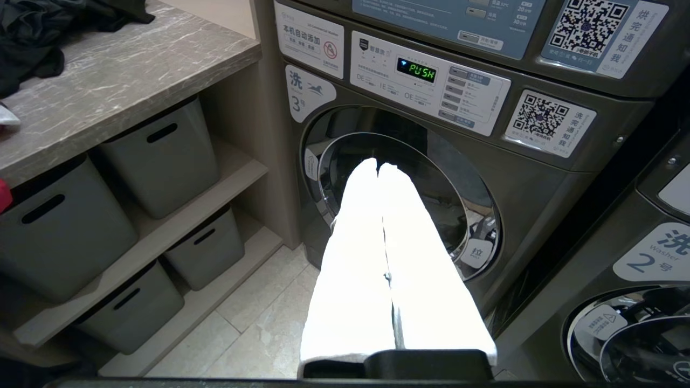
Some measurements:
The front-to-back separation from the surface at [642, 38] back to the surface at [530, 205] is 23 centimeters.
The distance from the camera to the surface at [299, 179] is 106 centimeters.
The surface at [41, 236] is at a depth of 71 centimeters.
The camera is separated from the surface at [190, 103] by 85 centimeters.
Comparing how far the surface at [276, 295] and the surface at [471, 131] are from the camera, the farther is the surface at [276, 295].
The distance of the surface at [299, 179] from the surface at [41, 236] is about 61 centimeters.
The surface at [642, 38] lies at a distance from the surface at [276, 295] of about 125 centimeters.
